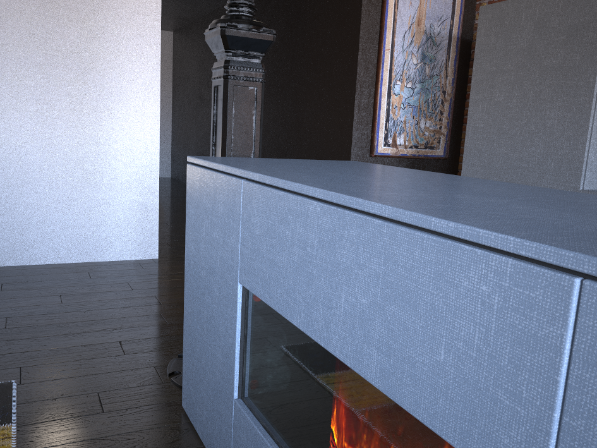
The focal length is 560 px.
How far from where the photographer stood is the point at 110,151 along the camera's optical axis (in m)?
3.64

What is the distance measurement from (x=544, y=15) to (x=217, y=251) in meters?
2.76

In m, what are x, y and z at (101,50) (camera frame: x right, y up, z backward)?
(-1.23, 1.08, -3.51)

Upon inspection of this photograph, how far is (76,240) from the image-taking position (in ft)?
11.9

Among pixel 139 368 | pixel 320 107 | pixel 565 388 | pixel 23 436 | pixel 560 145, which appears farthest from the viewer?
pixel 320 107

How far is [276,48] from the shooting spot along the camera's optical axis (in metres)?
5.66

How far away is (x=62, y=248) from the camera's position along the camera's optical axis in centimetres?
361

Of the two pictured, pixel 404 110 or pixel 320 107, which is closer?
pixel 404 110

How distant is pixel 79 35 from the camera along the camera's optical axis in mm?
3441

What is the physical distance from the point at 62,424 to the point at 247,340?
2.61 feet

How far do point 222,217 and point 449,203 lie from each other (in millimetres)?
714

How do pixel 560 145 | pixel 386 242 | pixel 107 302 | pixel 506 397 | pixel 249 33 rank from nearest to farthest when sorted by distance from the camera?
pixel 506 397 → pixel 386 242 → pixel 249 33 → pixel 107 302 → pixel 560 145

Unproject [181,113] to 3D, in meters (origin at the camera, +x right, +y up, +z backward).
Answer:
(-1.87, 1.77, -8.99)

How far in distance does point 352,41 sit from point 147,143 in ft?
5.91

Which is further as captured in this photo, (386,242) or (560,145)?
(560,145)

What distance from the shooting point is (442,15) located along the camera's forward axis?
4.53 meters

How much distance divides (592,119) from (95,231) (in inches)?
120

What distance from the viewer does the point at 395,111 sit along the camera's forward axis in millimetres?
4492

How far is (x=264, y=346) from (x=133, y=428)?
0.74 metres

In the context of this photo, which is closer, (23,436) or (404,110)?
(23,436)

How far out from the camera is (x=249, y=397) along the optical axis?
1.34 metres

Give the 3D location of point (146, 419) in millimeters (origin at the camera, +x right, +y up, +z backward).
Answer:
(-487, -626, -1778)

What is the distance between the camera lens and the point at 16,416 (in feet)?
5.73
